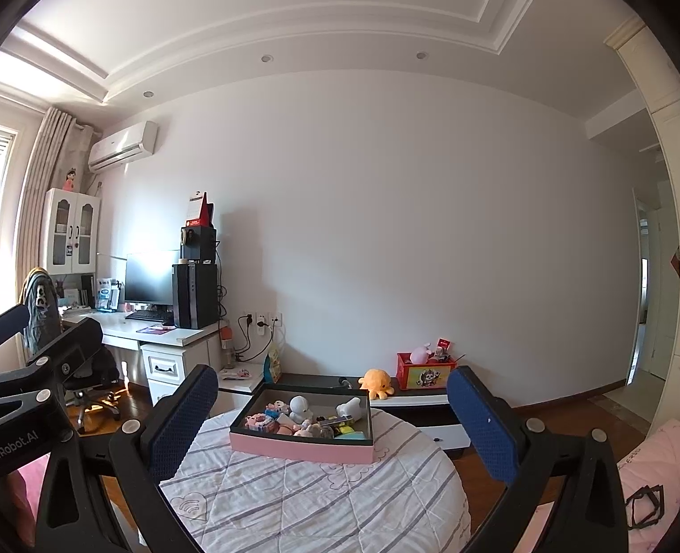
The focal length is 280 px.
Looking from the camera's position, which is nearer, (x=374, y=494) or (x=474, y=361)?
(x=374, y=494)

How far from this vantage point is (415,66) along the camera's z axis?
5.148ft

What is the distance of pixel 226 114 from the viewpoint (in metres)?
1.72

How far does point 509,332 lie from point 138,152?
10.477 feet

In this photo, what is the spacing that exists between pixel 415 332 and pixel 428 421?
573 mm

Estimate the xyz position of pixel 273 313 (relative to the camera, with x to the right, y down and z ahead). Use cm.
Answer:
(-42.0, 23.1, 169.1)

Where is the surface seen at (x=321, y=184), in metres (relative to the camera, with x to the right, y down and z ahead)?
(-0.118, -0.591, 1.694)

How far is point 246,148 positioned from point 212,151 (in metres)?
0.28

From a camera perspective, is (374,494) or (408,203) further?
(408,203)

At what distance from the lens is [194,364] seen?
124.5 cm

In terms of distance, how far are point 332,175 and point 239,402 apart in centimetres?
146.9

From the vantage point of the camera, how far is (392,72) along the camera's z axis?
167.4 cm

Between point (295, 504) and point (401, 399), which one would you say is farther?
point (401, 399)

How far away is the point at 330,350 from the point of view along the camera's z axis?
1.68m

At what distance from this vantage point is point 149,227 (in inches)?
68.46

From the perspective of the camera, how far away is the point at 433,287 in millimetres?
1663

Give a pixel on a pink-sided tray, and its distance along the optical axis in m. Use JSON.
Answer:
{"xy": [300, 451], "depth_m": 0.438}

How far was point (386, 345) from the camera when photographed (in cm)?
166.7
